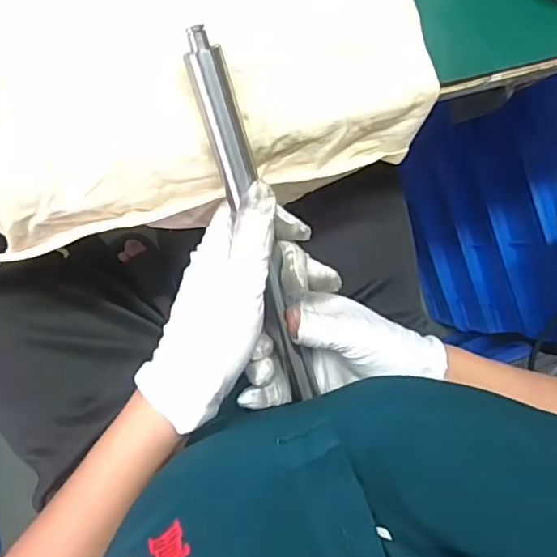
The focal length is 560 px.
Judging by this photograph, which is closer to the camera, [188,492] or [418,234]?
[188,492]

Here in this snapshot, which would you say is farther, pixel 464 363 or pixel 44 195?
pixel 464 363

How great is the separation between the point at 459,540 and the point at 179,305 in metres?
0.170

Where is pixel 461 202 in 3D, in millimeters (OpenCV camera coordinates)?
(275, -120, 874)

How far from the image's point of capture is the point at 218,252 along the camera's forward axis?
0.990 ft

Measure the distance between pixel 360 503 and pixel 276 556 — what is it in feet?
0.125

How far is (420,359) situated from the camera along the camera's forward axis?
365 mm

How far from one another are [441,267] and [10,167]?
32.75 inches

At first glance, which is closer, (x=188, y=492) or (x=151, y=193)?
(x=188, y=492)

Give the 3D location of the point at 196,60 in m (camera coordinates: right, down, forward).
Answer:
(-0.040, -0.103, 0.254)

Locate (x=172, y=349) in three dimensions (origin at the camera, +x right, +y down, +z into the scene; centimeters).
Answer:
(-5.9, 3.7, 30.3)

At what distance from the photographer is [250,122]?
28.9 cm

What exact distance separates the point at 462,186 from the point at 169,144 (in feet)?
2.193

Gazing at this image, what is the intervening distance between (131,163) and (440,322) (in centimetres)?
90.6

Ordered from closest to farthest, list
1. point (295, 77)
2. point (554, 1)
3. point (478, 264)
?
point (295, 77) → point (554, 1) → point (478, 264)

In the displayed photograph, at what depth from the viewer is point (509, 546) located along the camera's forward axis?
0.211 m

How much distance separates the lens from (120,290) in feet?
1.536

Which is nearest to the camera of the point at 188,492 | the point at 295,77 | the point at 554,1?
the point at 188,492

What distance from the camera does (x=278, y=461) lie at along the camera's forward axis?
251 millimetres

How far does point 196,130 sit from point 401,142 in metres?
0.126

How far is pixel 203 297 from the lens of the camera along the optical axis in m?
0.302

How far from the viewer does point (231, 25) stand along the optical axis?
10.85 inches

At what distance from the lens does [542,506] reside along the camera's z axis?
21.7 centimetres
